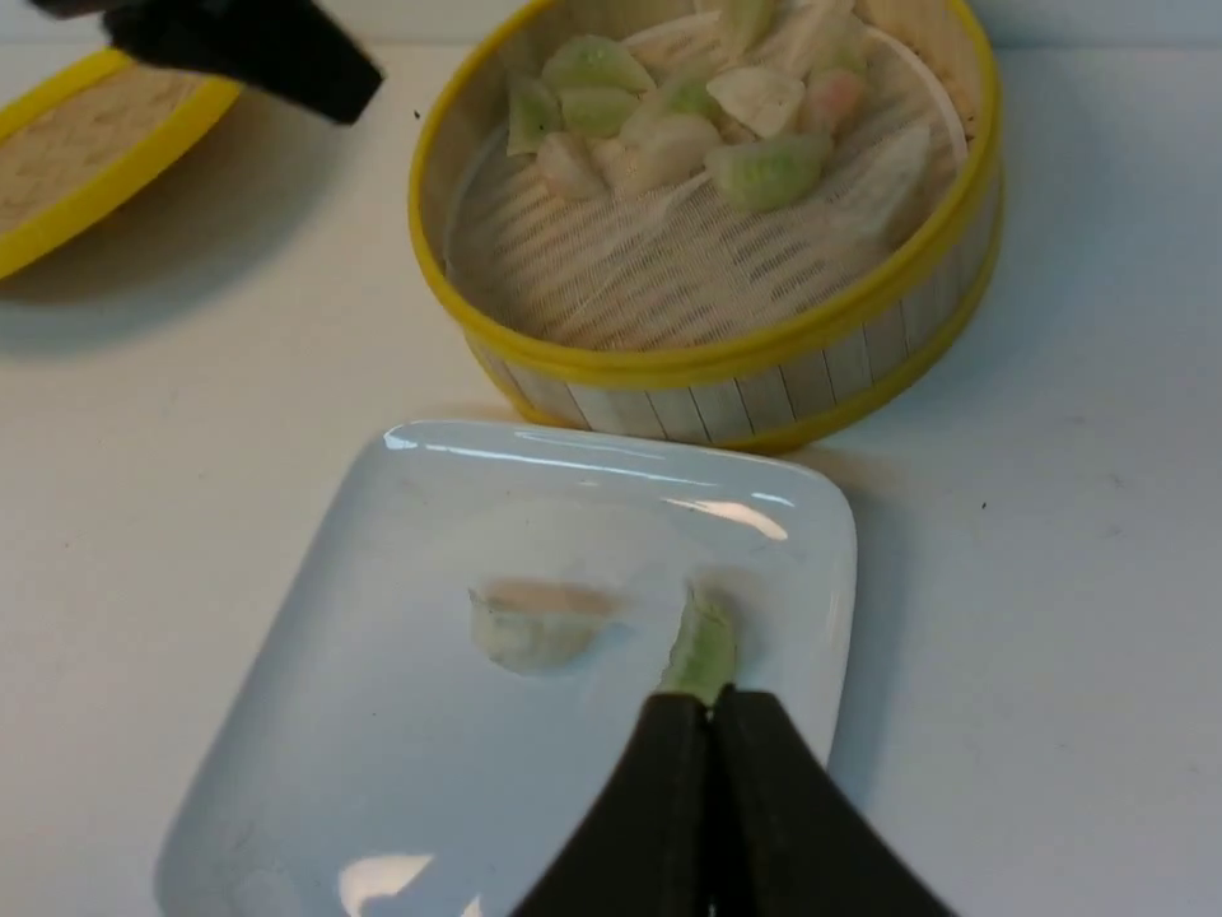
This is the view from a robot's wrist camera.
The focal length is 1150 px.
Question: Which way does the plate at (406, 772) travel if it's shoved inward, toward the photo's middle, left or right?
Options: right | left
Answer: right

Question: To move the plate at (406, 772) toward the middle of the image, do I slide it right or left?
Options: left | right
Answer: right

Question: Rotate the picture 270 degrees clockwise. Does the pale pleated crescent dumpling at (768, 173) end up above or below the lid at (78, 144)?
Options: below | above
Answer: above

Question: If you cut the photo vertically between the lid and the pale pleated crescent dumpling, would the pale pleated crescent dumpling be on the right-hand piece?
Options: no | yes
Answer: yes

